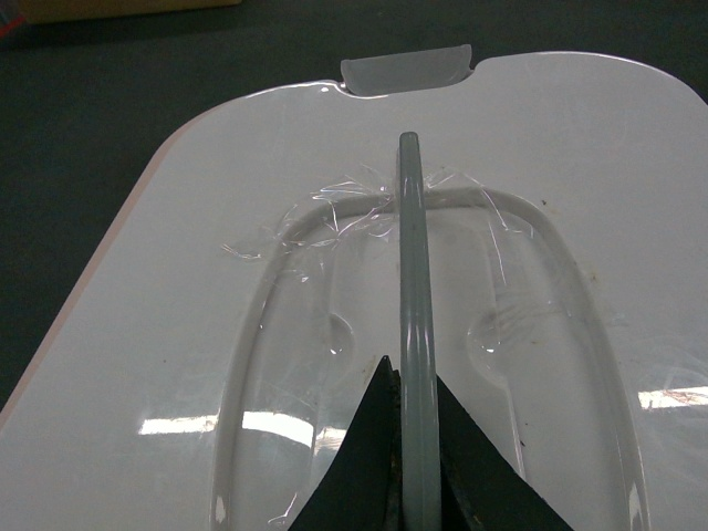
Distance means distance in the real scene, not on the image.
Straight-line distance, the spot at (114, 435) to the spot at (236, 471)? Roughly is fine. I'd say 0.04 meters.
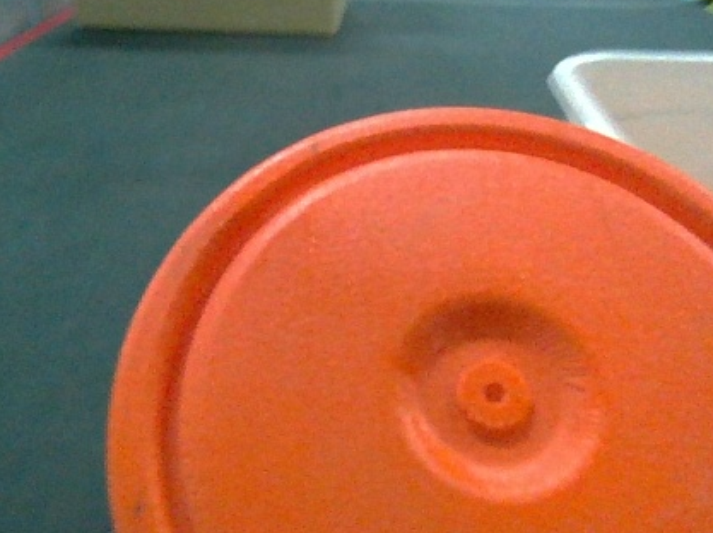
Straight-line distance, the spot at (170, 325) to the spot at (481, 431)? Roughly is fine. I'd say 0.03 meters.
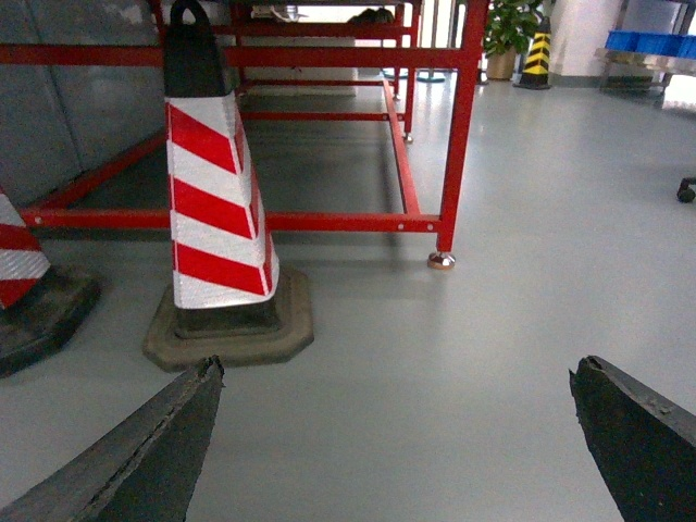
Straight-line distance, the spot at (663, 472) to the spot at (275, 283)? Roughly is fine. I'd say 0.94 meters.
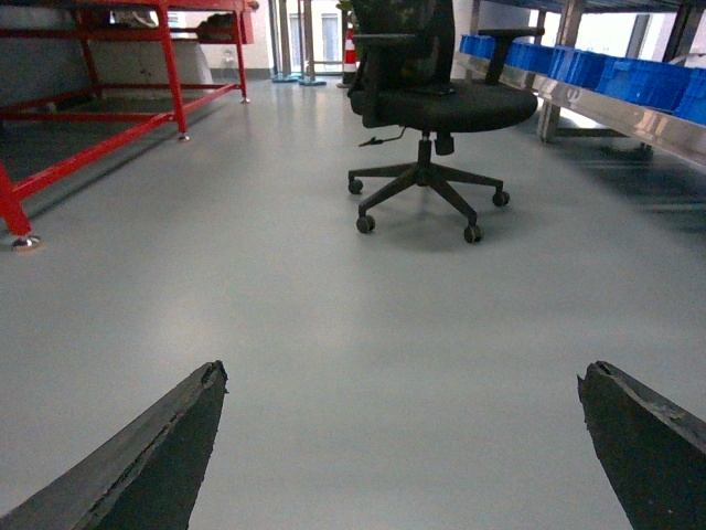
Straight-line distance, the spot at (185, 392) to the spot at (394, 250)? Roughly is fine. I'd say 1.36 meters.
